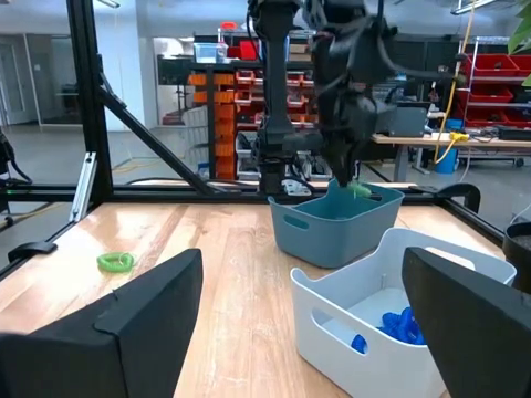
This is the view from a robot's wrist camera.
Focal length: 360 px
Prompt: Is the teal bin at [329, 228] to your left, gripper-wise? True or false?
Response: False.

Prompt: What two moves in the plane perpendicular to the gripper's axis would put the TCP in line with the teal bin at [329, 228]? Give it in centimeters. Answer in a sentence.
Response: The sideways and vertical offset from the gripper's axis to the teal bin at [329, 228] is 7.2 cm right and 14.1 cm down.

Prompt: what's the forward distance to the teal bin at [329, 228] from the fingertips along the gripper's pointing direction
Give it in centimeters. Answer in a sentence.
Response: The forward distance from the fingertips along the gripper's axis to the teal bin at [329, 228] is 32.6 cm.

